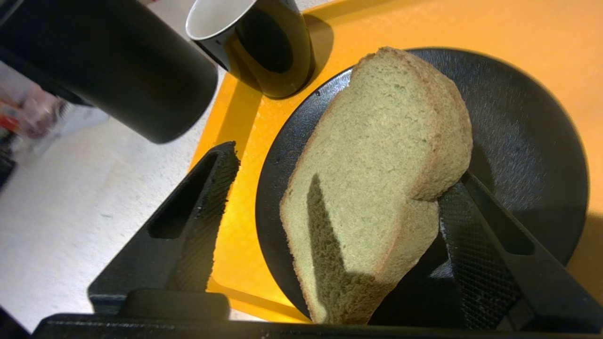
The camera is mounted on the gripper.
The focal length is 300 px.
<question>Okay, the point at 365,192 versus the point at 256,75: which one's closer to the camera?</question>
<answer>The point at 365,192</answer>
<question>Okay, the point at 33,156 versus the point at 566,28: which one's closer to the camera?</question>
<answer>The point at 566,28</answer>
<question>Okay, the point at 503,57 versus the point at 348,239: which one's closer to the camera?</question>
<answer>The point at 348,239</answer>
